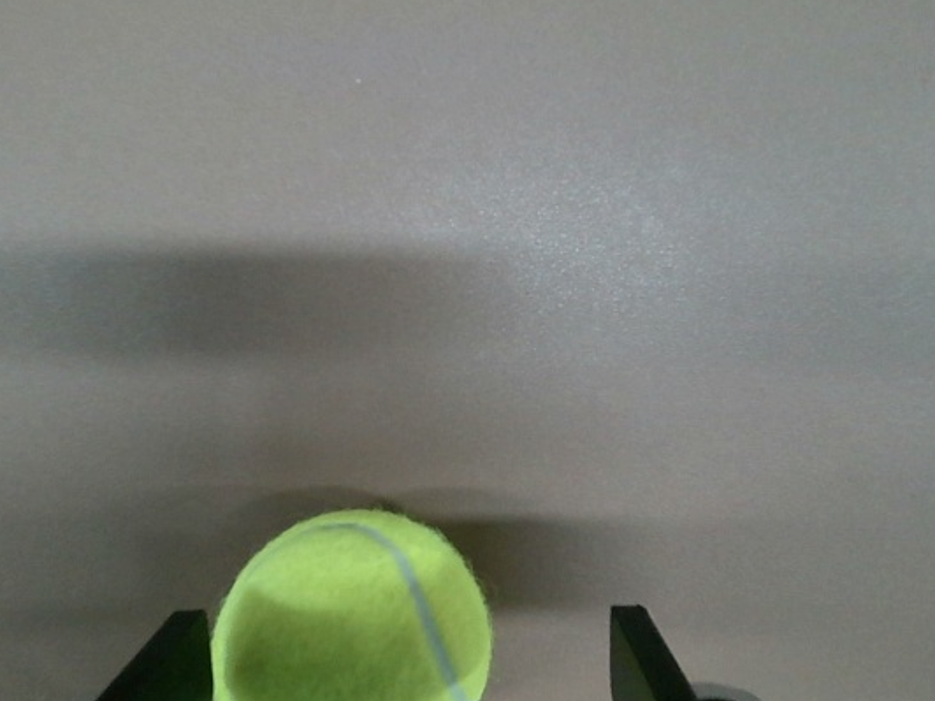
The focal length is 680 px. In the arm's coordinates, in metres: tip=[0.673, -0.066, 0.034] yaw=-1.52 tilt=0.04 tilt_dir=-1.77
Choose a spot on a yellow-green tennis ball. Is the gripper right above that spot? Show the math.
Yellow-green tennis ball: at (352, 631)
Going straight down, the gripper lands at: (410, 622)
Offset right in the picture ≈ -0.012 m
Offset up in the picture ≈ 0.007 m
Picture right, in the arm's axes = (cos(yaw), sin(yaw)) = (cos(-1.52), sin(-1.52)) = (0.051, -0.999)
Picture up, in the arm's axes = (-sin(yaw), cos(yaw)) = (0.999, 0.051)
Move = offset right * picture right + offset up * picture up = -0.012 * (0.051, -0.999) + 0.007 * (0.999, 0.051) = (0.006, 0.012) m
Target = tip + move = (0.673, -0.066) + (0.006, 0.012) = (0.679, -0.054) m
Distance to move = sqrt(0.006^2 + 0.012^2) = 0.013 m
Lined up (within 0.02 m)? 0.013 < 0.02, so yes
